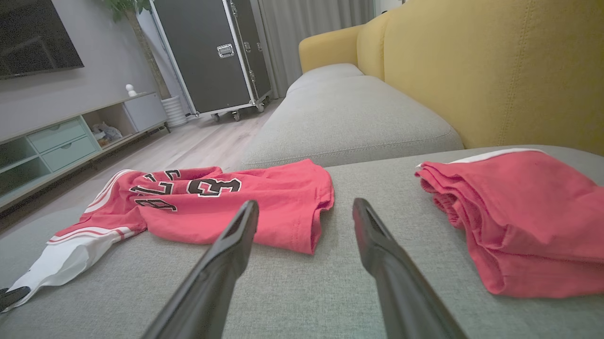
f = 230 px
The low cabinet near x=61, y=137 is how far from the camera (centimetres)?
164.2 cm
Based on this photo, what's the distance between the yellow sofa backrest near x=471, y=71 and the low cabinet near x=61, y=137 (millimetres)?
2448 mm
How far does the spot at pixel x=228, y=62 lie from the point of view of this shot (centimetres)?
228.0 cm
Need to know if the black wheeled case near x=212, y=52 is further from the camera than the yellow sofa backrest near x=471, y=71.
Yes
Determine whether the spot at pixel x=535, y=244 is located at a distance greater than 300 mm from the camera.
No
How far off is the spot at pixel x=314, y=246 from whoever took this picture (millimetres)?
211 mm
